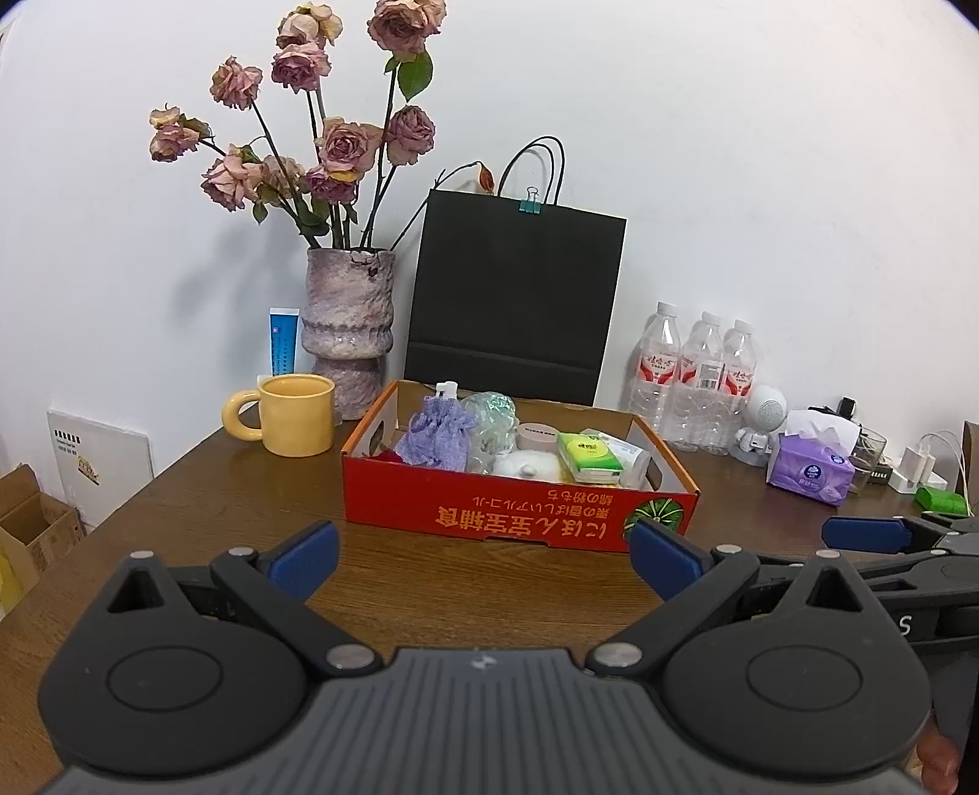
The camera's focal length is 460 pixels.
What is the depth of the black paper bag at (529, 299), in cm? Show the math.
Physical span ≈ 24.9 cm
Endpoints: (415, 283), (610, 311)
Apparent span = √((610 - 415)² + (311 - 283)²) = 197 px
Distance = focal length × physical span / apparent span = 460 × 24.9 / 197 = 58.1 cm
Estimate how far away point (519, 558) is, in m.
0.39
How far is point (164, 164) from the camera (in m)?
0.60
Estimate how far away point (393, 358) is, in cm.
70.1
